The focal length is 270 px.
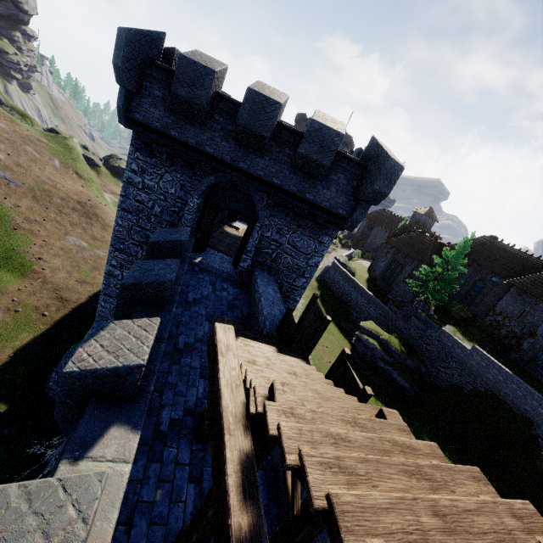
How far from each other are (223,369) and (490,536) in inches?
97.3

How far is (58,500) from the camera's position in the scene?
9.80ft

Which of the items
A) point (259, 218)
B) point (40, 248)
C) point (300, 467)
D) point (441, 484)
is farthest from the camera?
point (40, 248)

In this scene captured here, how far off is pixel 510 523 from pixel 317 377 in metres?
3.10

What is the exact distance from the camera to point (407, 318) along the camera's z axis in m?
31.1

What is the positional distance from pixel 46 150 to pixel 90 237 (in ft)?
54.4

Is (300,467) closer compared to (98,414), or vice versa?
(300,467)

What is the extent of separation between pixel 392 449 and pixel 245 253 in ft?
35.4

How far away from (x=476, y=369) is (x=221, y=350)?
96.6 feet

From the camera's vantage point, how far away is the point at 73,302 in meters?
20.5

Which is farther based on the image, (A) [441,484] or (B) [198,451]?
(B) [198,451]

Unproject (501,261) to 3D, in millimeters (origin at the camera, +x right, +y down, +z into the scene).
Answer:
(25901, -1101, 30641)

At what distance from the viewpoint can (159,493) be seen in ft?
16.2

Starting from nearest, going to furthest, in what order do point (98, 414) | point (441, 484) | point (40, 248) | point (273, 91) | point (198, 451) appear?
point (441, 484) → point (98, 414) → point (198, 451) → point (273, 91) → point (40, 248)

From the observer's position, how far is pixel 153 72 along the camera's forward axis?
10.0m

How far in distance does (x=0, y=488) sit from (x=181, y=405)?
3687 mm

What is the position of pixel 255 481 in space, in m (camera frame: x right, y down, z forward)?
(-0.13, 1.75, 2.27)

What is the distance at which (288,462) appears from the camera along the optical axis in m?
1.97

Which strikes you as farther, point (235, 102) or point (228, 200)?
point (228, 200)

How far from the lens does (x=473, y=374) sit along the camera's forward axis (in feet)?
80.4

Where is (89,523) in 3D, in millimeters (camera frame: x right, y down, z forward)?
(-1900, 2635, 2834)

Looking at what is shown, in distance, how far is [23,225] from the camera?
82.2ft

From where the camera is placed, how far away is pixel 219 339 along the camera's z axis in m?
3.57
